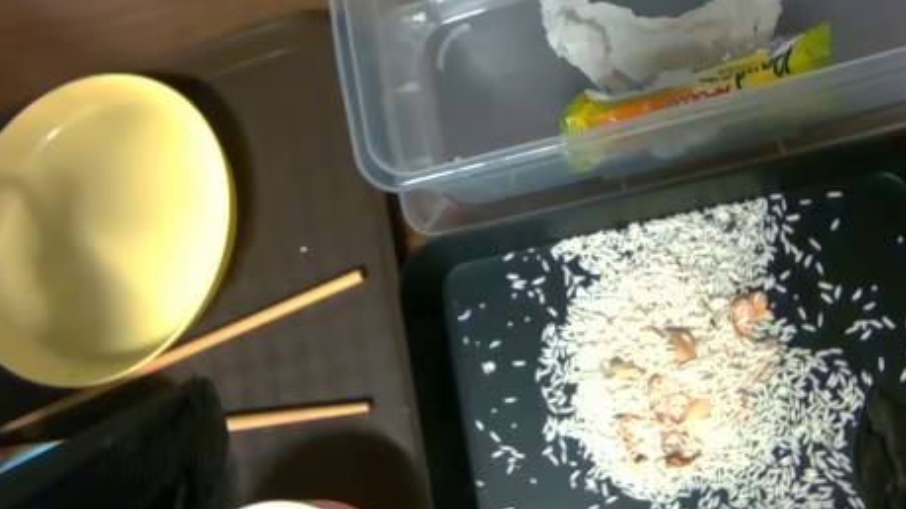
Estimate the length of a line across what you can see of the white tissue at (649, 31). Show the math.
True size ≈ 11.8 cm
Edges: (553, 48), (781, 9)
Size in pixels = sqrt((781 - 553)^2 + (48 - 9)^2) = 231 px
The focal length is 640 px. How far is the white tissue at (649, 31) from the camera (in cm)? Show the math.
Distance from the camera = focal length * true size / size in pixels = 640 * 11.8 / 231 = 32.7 cm
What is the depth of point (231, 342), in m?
0.37
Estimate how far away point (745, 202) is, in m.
0.33
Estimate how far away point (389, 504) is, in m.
0.33
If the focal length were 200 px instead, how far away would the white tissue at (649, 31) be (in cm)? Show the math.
Distance from the camera = focal length * true size / size in pixels = 200 * 11.8 / 231 = 10.2 cm
